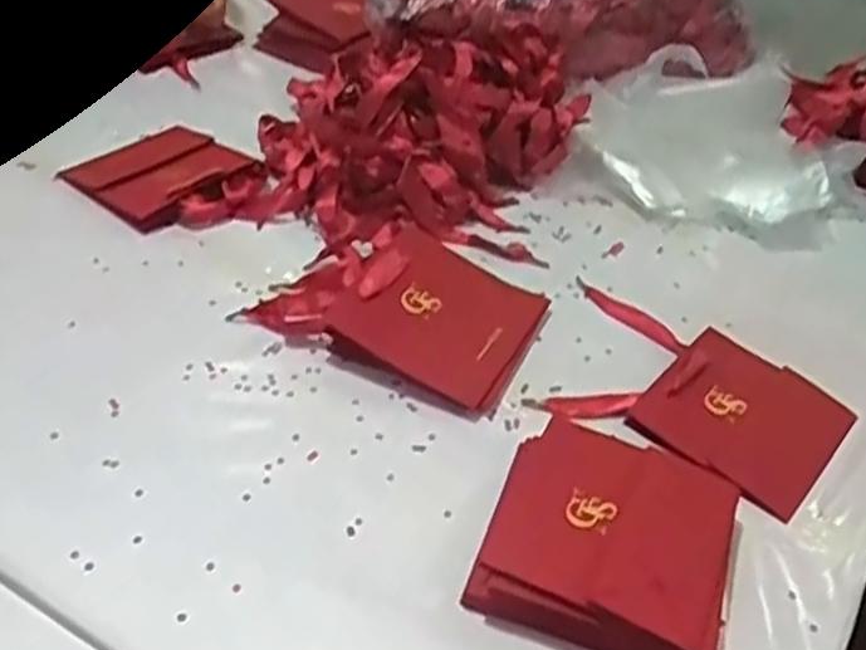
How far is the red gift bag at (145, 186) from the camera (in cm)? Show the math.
Edge pixels: (58, 174), (255, 159)
Actual span ≈ 18.9 cm
Span in pixels = sqrt((255 - 58)^2 + (174 - 159)^2) = 198 px
Focal length ≈ 910 px
Depth = focal length * actual span / span in pixels = 910 * 18.9 / 198 = 86.9 cm
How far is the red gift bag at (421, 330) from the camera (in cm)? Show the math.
Edge pixels: (336, 293), (506, 384)
Actual span ≈ 15.9 cm
Span in pixels = sqrt((506 - 336)^2 + (384 - 293)^2) = 193 px
Depth = focal length * actual span / span in pixels = 910 * 15.9 / 193 = 75.0 cm
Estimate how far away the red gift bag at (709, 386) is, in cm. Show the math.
Edge pixels: (583, 295), (855, 420)
Actual span ≈ 23.6 cm
Span in pixels = sqrt((855 - 583)^2 + (420 - 295)^2) = 299 px
Depth = focal length * actual span / span in pixels = 910 * 23.6 / 299 = 71.8 cm
